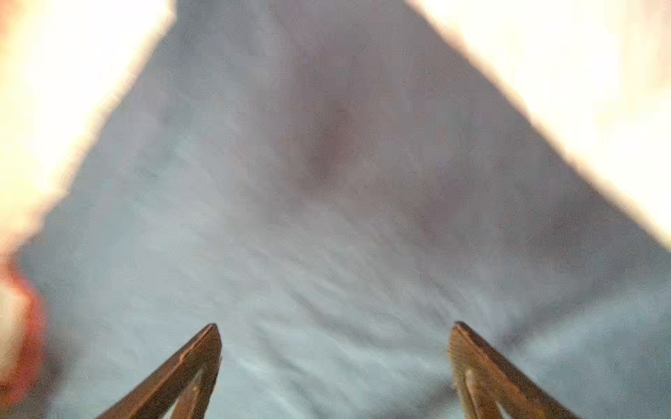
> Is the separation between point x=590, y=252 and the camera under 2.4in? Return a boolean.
False
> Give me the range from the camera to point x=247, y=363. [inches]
7.4
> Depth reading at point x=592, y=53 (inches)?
4.4
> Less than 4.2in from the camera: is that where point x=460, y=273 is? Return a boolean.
False
